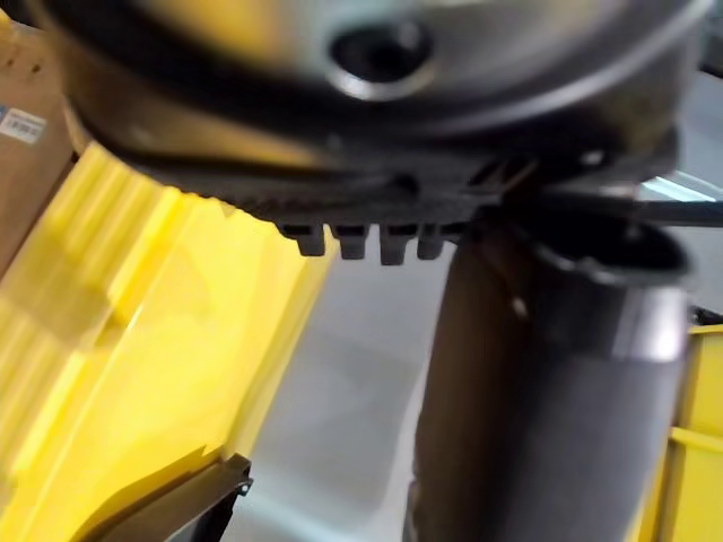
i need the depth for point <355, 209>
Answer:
3 in.
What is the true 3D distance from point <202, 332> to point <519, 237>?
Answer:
10 in.
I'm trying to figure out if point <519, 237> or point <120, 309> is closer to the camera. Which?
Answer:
Point <519, 237>.
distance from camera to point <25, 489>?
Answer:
5 in.
